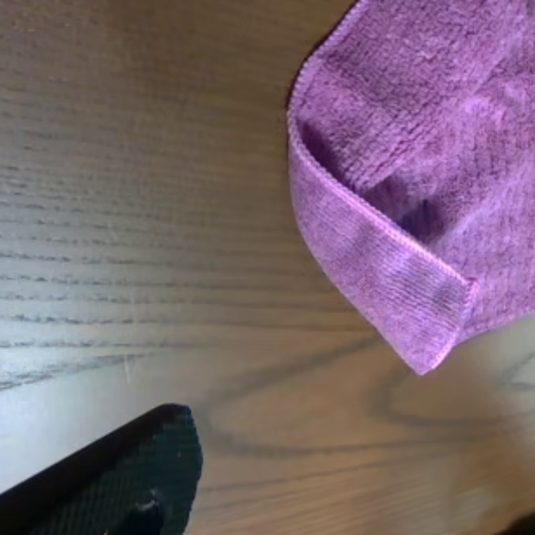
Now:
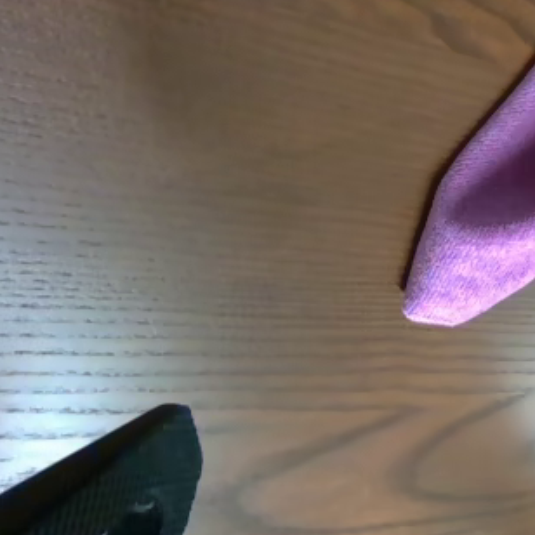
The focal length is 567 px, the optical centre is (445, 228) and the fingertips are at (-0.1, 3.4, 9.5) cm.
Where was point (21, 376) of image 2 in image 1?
out of view
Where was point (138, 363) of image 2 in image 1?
[97, 271]
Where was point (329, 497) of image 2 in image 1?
[303, 418]
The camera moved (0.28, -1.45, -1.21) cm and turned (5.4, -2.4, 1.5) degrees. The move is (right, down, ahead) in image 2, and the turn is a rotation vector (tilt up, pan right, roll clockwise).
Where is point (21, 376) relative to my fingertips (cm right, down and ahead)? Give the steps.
Same point in image 1: out of view, so can't triangulate
Estimated depth ≈ 19.4 cm
Right of the camera ≈ -14.7 cm
Down from the camera ≈ 5.1 cm
Offset = (right, down, depth) - fingertips = (-14.7, 5.1, 19.4) - (-0.1, 3.4, 9.5) = (-14.6, 1.7, 9.9) cm
Is that point where the fingertips would close? no
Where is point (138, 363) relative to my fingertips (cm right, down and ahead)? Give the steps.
Same point in image 1: (97, 271)
Lens distortion: small
Corrected for the turn = (97, 271) rotated by (-5.4, 2.4, -1.5) degrees = (127, 332)
Disparity in y = 332 - 363 = -31 px
Pixels from centre = 332 - 228 = 104 px
Depth = (focal length × move down - pixels from centre × move ahead) / disparity = (567 × (-1.45) - 104 × (-1.21)) / (-31) = (-822.15 - (-125.84)) / (-31) = -696.31 / (-31) = 22.5 cm
Right of the camera ≈ -12.4 cm
Down from the camera ≈ 5.4 cm
Offset = (right, down, depth) - fingertips = (-12.4, 5.4, 22.5) - (-0.1, 3.4, 9.5) = (-12.3, 2.0, 13.0) cm
Is that point where the fingertips would close? no
